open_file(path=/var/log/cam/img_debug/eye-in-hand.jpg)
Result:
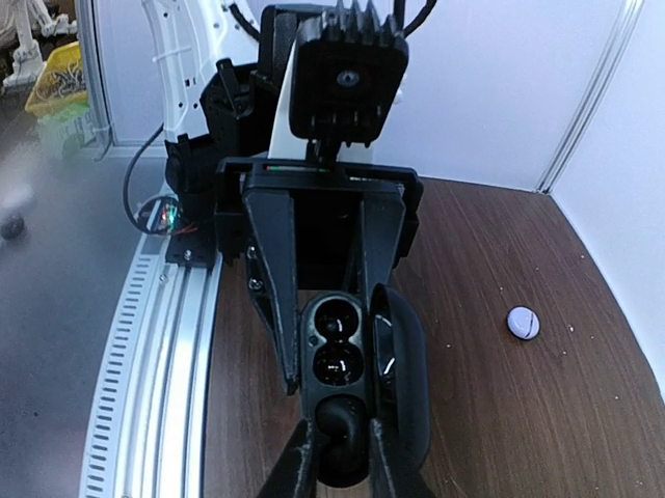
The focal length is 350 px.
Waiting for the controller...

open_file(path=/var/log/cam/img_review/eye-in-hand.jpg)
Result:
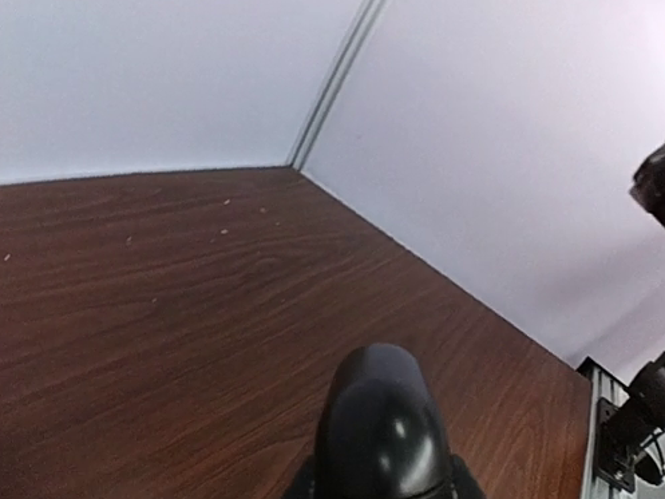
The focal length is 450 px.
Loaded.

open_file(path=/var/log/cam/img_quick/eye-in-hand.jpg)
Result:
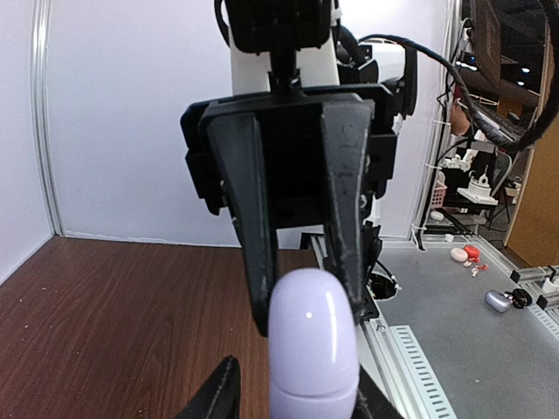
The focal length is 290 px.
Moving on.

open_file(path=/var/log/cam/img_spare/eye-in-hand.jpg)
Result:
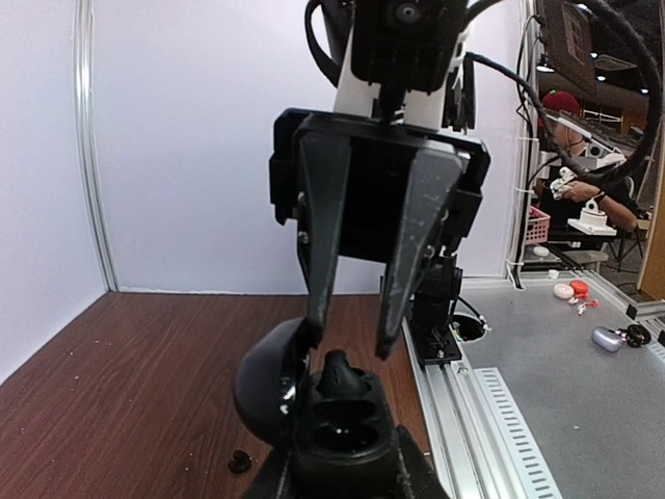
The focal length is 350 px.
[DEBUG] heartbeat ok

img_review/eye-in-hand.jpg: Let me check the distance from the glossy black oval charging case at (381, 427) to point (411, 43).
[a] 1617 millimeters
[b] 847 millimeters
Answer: [b] 847 millimeters
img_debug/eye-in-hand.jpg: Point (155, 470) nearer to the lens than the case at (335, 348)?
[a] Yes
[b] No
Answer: [b] No
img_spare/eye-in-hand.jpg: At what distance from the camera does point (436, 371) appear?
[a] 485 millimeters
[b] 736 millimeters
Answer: [a] 485 millimeters
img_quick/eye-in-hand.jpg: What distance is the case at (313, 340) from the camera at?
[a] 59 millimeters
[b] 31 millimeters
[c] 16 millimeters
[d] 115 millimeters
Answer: [a] 59 millimeters
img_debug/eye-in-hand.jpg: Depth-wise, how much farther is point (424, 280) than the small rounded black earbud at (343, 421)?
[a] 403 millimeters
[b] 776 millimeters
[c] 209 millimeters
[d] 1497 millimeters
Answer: [a] 403 millimeters
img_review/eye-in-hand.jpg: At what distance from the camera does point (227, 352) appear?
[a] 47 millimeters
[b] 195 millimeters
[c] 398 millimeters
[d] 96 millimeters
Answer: [c] 398 millimeters
